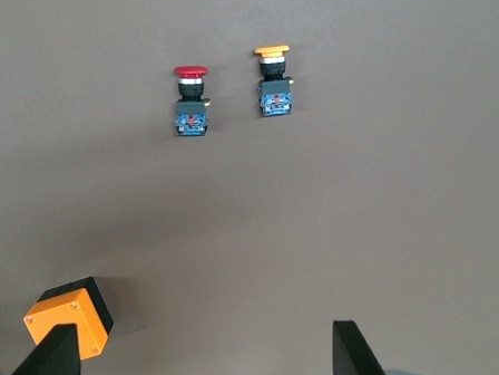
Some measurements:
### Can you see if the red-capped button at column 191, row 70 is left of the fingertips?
yes

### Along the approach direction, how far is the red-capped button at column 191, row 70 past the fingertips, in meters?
0.333

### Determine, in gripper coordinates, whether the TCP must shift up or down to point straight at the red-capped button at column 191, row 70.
up

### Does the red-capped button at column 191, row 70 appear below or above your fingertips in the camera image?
above

